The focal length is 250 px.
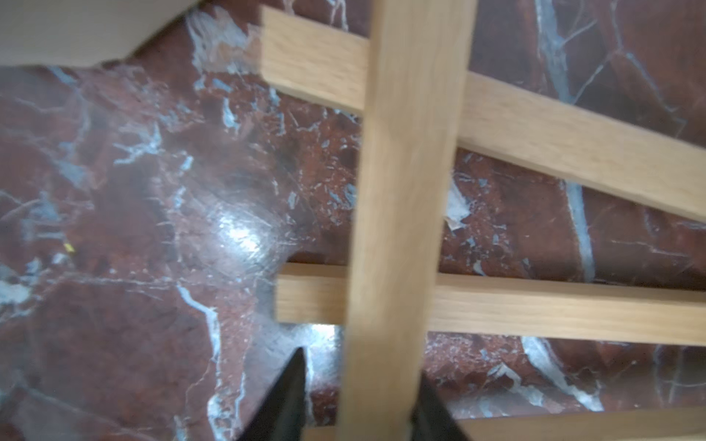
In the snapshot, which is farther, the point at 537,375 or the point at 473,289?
the point at 537,375

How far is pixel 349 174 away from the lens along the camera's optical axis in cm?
10.0

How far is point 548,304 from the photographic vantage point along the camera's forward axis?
9.7 cm

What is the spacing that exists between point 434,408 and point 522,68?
11.4 cm

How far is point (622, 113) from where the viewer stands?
0.101m

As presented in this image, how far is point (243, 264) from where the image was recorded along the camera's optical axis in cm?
10.5

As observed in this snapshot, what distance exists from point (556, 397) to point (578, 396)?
0.040ft

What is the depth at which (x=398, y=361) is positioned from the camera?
70mm

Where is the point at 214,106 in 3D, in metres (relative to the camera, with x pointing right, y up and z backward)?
(-0.051, 0.040, -0.092)

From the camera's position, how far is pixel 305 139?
0.316 ft

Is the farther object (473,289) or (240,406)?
(240,406)

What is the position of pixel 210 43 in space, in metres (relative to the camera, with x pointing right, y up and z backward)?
(-0.050, 0.059, -0.088)

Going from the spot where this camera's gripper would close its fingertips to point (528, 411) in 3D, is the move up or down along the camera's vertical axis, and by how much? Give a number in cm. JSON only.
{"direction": "down", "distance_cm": 4.4}

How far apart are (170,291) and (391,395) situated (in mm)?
97

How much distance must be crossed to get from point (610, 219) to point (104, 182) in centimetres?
21.2

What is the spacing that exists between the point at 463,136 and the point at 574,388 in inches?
5.60

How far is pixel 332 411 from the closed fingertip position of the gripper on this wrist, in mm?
49

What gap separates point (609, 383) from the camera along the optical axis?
5.08 inches

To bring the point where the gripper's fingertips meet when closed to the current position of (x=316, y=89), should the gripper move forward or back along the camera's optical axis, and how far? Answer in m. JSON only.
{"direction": "back", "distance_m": 0.020}

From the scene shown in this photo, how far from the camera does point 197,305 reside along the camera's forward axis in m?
0.108

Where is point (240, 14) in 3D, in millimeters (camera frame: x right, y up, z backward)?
(-39, 67, -87)

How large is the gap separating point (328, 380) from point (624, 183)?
0.461 feet

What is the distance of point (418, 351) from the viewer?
6.9cm

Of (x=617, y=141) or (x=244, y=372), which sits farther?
(x=244, y=372)

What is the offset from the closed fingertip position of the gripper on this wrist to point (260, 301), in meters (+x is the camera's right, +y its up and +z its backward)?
(-0.040, 0.016, -0.014)
